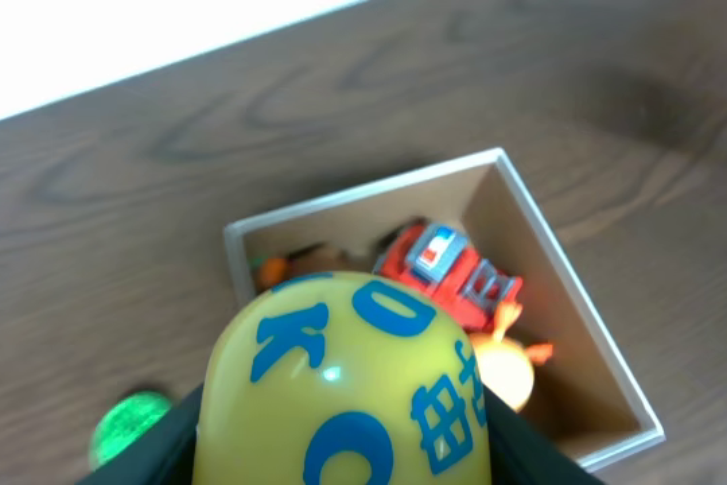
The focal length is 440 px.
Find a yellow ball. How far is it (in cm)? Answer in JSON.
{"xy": [342, 403], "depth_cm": 6.3}
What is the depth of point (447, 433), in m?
0.067
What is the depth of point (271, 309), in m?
0.076
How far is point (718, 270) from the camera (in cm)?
36.5
